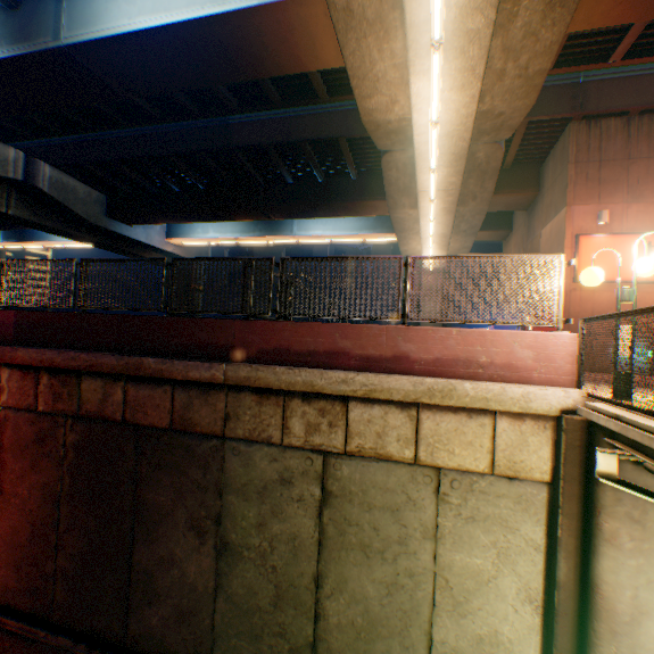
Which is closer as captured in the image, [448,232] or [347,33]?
[347,33]

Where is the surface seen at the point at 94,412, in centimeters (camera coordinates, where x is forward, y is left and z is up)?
(792, 506, -187)

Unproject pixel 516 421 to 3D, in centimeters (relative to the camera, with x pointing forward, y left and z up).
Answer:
(570, -300, -149)

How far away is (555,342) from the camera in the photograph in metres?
5.79

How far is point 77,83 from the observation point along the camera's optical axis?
10.7m

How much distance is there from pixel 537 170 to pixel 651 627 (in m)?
17.0

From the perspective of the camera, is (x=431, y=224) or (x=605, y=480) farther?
(x=431, y=224)

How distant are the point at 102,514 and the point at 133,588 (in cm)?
164

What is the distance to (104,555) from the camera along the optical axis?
25.3 feet

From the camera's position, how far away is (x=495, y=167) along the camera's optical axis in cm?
1385

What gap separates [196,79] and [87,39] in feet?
8.40

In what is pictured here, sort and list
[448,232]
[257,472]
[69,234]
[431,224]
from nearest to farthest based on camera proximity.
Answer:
[257,472] < [431,224] < [448,232] < [69,234]

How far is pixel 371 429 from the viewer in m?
6.30

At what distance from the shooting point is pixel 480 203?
15847 millimetres

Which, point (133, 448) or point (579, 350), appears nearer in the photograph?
point (579, 350)

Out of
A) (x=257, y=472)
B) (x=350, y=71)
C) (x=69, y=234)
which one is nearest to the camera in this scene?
(x=257, y=472)

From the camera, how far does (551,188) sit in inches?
578

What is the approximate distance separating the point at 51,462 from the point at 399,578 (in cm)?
789

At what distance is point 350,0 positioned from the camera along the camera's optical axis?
6.77 m

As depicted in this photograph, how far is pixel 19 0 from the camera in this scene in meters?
9.84

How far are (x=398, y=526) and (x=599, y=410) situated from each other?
3.58 meters

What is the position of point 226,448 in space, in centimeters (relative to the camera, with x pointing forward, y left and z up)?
(706, 195, -239)

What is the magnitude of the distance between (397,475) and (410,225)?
15464 mm
